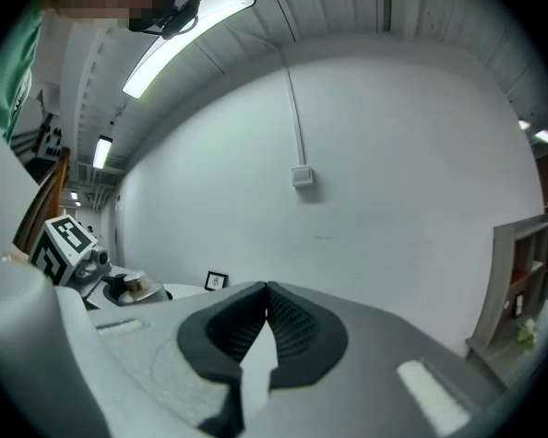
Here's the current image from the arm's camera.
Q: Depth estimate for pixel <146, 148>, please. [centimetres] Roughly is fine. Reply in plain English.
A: 138 cm from the camera.
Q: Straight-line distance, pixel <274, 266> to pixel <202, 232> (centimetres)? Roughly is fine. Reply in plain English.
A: About 51 cm apart.
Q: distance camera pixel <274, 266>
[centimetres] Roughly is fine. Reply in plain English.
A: 64 cm or so.
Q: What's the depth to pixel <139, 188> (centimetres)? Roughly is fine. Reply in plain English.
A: It's roughly 133 cm from the lens.
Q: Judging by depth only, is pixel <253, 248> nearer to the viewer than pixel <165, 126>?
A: yes
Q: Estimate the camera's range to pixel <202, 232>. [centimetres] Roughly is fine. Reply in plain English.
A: It's about 83 cm away.
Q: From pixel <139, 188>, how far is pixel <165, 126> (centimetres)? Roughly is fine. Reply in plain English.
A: About 86 cm.
